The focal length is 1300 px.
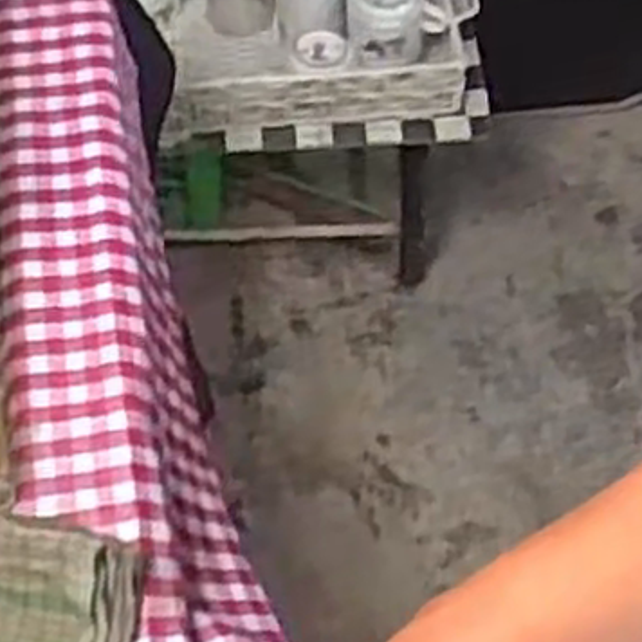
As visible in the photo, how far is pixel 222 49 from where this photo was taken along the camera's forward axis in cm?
149.3

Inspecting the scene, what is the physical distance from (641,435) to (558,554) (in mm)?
1325

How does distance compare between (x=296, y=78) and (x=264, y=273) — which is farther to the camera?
(x=264, y=273)

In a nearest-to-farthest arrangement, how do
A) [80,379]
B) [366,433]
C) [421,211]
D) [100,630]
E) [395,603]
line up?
[100,630] → [80,379] → [395,603] → [366,433] → [421,211]

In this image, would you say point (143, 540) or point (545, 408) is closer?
point (143, 540)

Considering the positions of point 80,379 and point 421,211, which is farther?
point 421,211

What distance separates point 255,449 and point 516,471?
0.340 meters

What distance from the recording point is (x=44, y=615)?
2.508ft

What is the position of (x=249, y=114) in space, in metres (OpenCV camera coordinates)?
(-0.078, -0.226, 1.417)

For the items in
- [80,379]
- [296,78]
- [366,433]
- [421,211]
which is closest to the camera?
[80,379]

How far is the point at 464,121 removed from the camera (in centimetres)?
145.1

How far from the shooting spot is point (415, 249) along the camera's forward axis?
188.9 centimetres

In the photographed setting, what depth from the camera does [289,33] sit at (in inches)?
57.63

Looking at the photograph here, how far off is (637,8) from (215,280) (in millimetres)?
765

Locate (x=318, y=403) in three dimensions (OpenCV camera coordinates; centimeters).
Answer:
(-0.3, 11.0, 175.8)

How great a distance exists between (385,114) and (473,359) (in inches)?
18.05

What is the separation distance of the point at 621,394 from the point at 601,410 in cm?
3.8

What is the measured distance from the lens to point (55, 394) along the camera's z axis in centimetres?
85.4

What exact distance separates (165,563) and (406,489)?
883 mm

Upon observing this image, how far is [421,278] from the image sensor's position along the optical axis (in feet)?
6.112

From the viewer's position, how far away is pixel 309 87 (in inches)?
55.36

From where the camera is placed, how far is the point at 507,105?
2.016 m

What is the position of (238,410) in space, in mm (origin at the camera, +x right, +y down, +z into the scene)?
(-108, 118, 1750)
